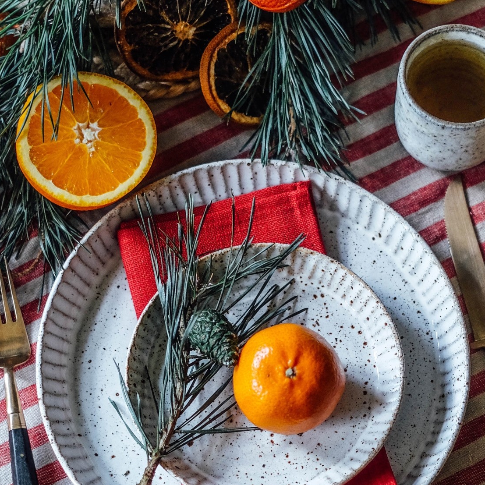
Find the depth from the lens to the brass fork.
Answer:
roughly 31.4 inches
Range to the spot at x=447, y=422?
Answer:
roughly 31.6 inches
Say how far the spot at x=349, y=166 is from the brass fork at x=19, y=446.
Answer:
roughly 11.3 inches
